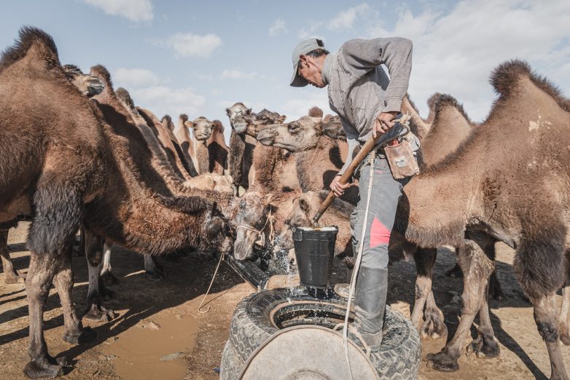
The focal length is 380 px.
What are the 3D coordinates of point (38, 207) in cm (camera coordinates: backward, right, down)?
(-378, -245, 17)

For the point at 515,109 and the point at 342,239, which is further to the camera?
the point at 342,239

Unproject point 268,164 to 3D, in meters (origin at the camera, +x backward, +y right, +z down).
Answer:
(-7.98, -0.34, -0.54)

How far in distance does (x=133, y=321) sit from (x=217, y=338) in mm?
1178

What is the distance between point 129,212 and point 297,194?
9.33ft

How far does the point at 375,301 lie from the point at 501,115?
325cm

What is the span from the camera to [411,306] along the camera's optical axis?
6215 mm

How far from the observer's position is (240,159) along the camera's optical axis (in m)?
10.1

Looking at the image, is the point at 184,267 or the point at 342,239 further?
the point at 184,267

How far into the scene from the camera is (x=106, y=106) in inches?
270

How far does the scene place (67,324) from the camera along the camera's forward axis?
13.8 ft

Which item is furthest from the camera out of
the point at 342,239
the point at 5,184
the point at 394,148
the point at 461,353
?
the point at 342,239

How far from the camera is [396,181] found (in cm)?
303

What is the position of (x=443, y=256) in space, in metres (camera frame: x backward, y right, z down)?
(-9.46, 3.94, 1.66)

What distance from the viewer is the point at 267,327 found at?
2.58m

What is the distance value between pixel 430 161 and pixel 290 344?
4.93m

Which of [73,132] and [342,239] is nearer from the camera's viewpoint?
[73,132]

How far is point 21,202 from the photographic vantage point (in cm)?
407

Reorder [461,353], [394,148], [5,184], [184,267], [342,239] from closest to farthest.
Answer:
[394,148], [5,184], [461,353], [342,239], [184,267]

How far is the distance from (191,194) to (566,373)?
5.28 m

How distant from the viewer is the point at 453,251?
10.0 metres

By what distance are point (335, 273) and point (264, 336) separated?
216 inches

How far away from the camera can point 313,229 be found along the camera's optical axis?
10.6 feet
